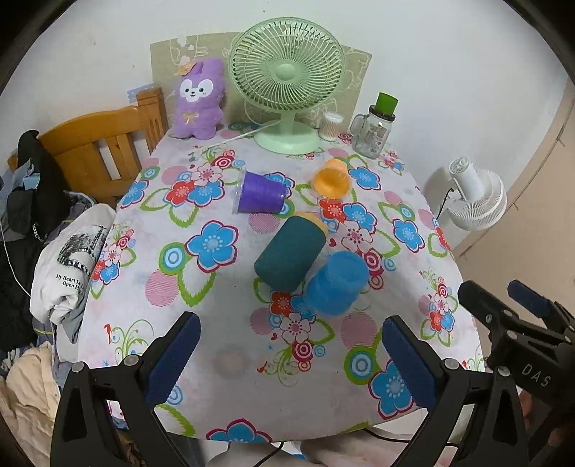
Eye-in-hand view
Q1. Which half of the picture (right or left) would you mask so that the green lid disappears?
A1. right

Q2. The green lid gets reached by a sideways scan starting at the image centre if the scan goes which way, right or left?
A2. right

Q3. If the true camera distance of the green lid were mistakenly recorded as the distance of the green fan, would the recorded value for the green fan be too high or too low?
A3. too high

Q4. With scissors working down from the picture's top, which of the purple cup or the green lid do they reach first?
A4. the green lid

